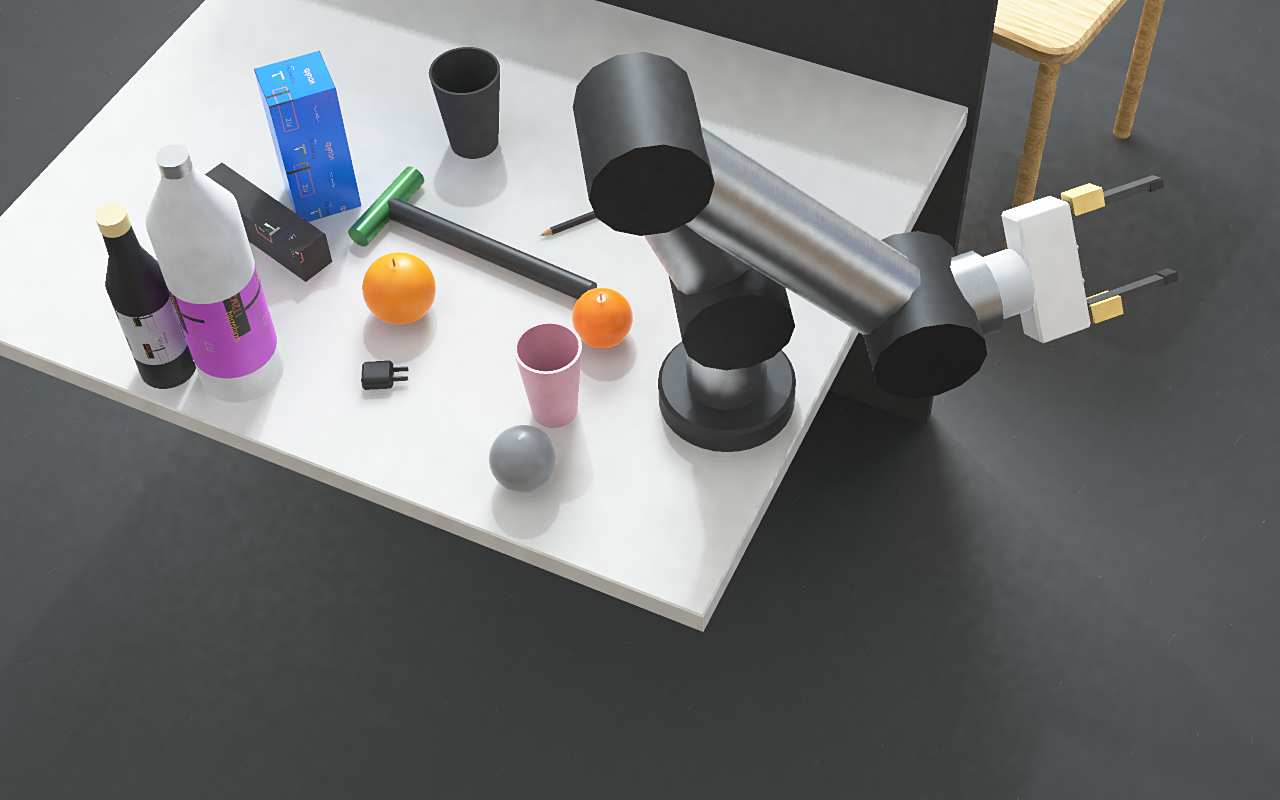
The camera is separated from the cup at column 544, row 358 by 1.8 m.
In camera coordinates, pixel column 148, row 418 has a depth of 2.6 m.
From the viewpoint of this photo, the bottle at column 143, row 303 is 1.7 m away.
Pixel column 432, row 530 sits 2.5 m from the camera.
The plug at column 380, row 375 appears at a camera distance of 1.8 m.
The scene depth at the box at column 275, row 226 is 1.9 m.
The distance from the camera to pixel column 196, row 350 comes out to 1.8 m.
